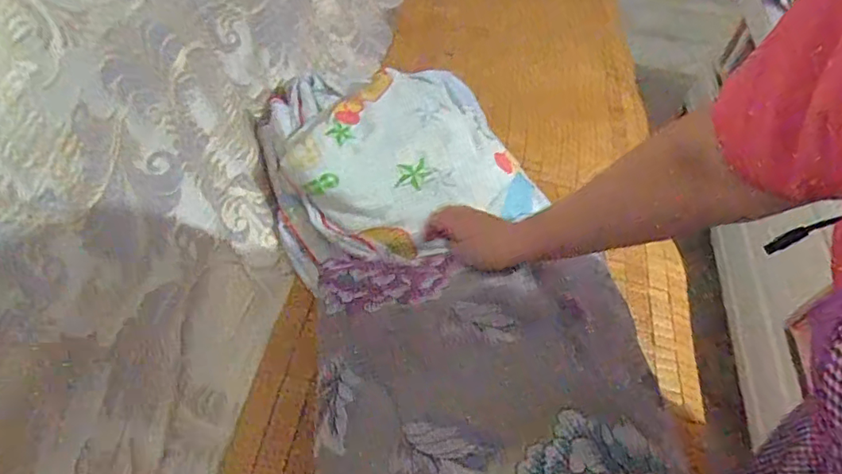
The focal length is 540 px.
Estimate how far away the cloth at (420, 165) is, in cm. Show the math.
Edges: (282, 242), (519, 163)
Real size ≈ 37.1 cm
Size in the image = √((519 - 282)² + (242 - 163)²) = 250 px
Depth = focal length · real size / size in the image = 540 · 37.1 / 250 = 80.1 cm
